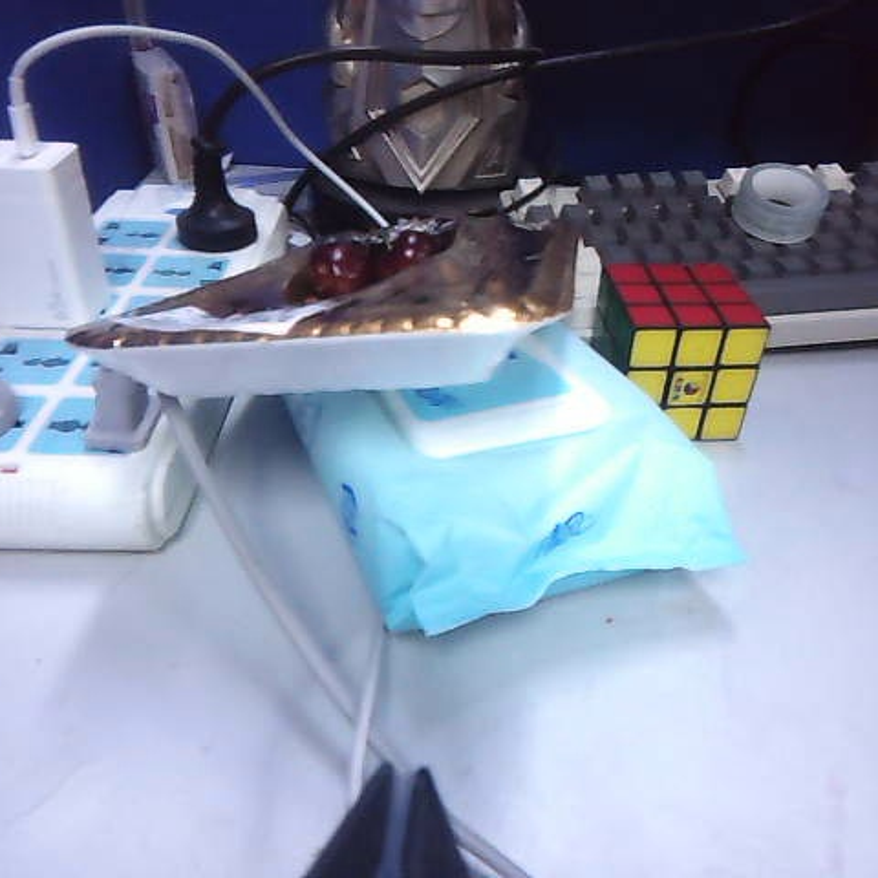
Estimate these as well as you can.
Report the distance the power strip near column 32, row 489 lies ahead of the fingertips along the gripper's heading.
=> 6.4 in.
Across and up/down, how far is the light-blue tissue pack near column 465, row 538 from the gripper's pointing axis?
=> 0.1 in to the right, 2.6 in down.
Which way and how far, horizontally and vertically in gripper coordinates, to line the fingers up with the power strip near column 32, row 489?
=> 5.5 in to the left, 2.6 in down.
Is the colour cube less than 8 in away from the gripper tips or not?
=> Nope.
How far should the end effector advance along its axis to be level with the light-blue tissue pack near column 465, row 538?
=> 5.4 in.
